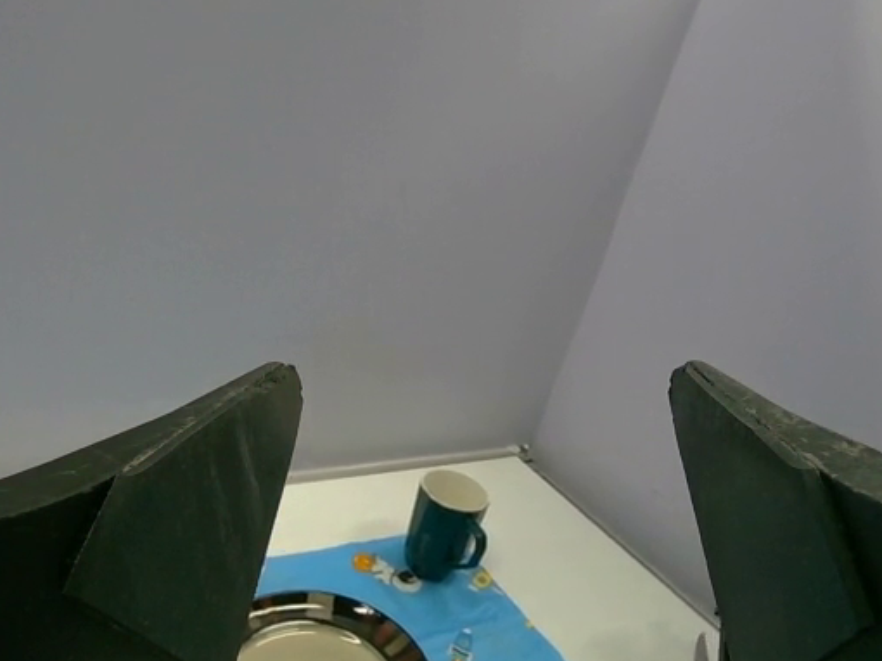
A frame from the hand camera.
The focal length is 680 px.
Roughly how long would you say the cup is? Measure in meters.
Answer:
0.124 m
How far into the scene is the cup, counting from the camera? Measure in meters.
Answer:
0.762 m
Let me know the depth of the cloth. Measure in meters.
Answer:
0.707 m
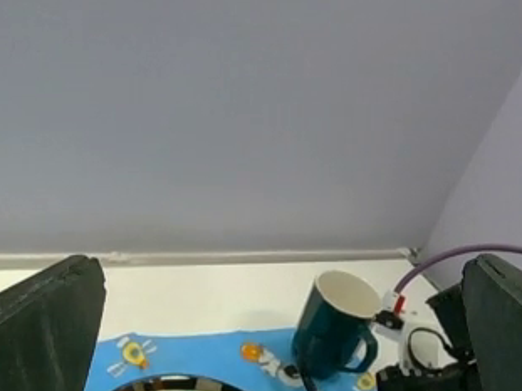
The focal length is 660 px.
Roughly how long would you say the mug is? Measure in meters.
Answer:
0.117 m
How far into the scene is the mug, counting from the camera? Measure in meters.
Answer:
0.718 m
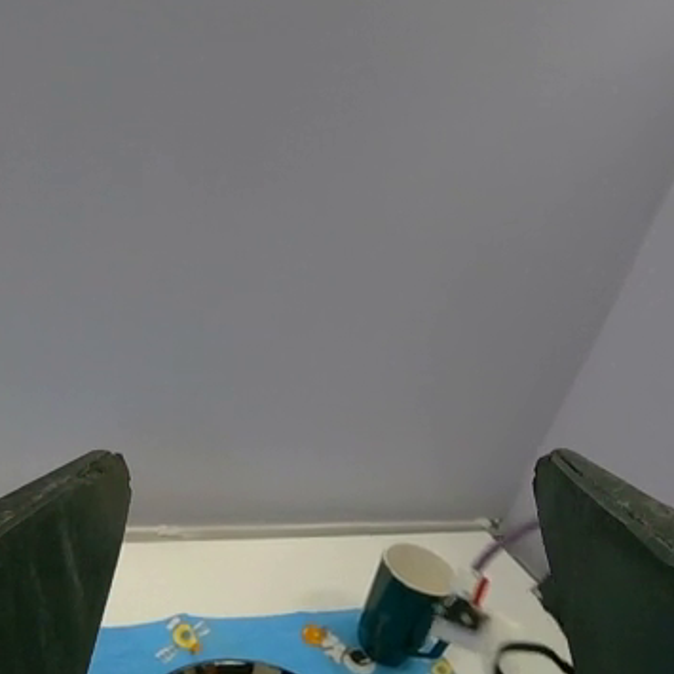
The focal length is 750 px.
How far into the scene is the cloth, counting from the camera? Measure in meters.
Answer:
0.761 m
